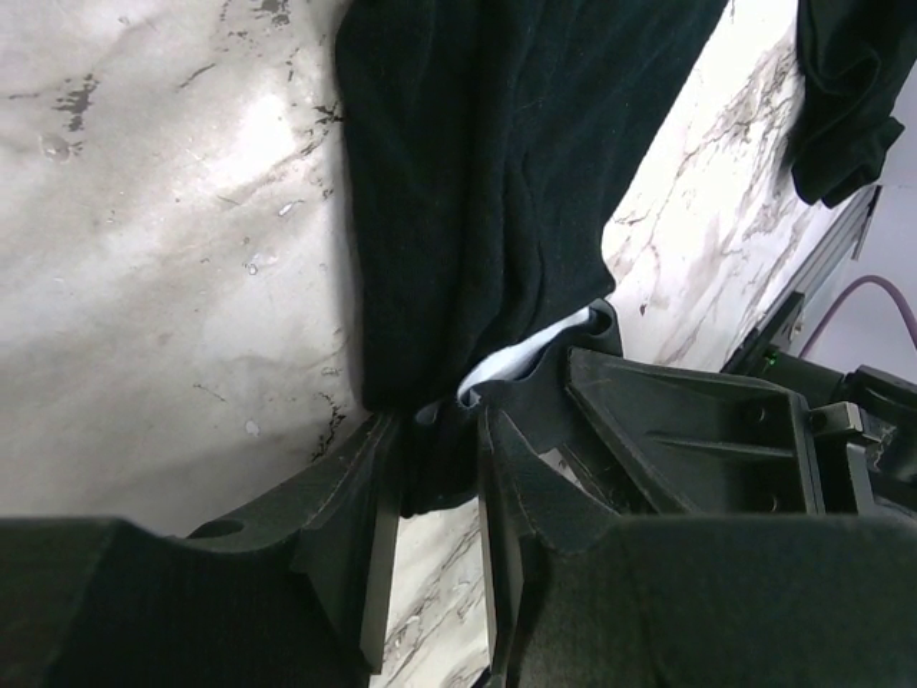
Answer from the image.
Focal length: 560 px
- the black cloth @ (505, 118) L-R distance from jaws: 0.6 in right
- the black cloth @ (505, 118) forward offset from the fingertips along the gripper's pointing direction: 1.6 in
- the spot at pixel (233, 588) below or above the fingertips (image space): below
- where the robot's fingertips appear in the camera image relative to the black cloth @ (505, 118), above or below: below
